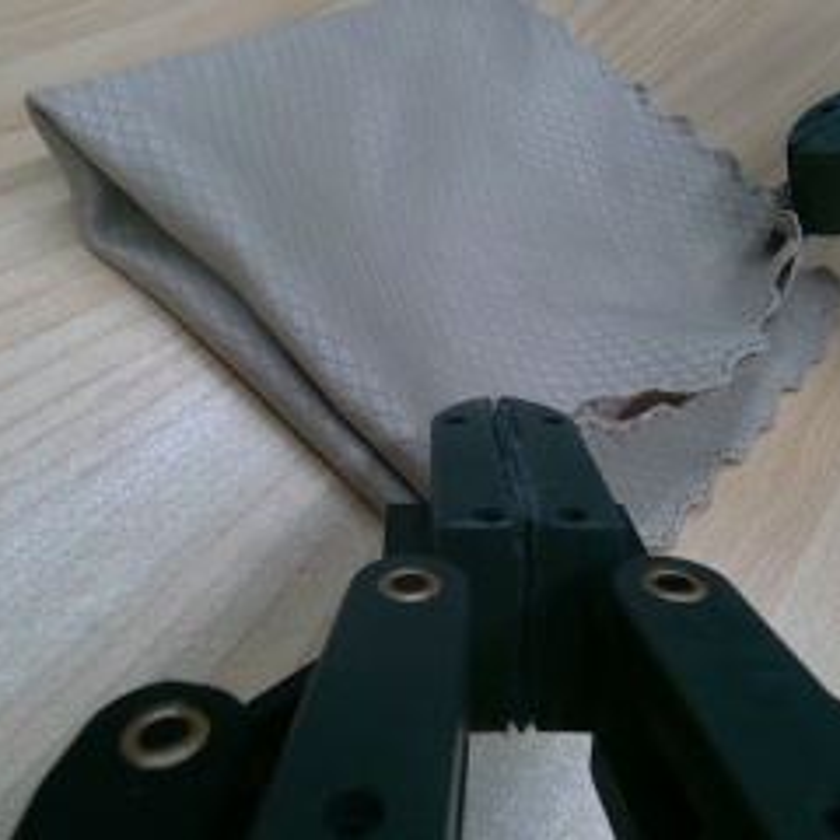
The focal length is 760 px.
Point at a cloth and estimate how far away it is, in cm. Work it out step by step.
Pixel: (411, 208)
Endpoints: (217, 50), (716, 468)
Apparent size = sqrt((716 - 217)**2 + (468 - 50)**2) = 651 px
Real size ~ 11.8 cm
Depth = focal length * real size / apparent size = 760 * 11.8 / 651 = 13.8 cm
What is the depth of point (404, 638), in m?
0.062
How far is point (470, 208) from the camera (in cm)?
15.4
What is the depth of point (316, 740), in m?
0.052
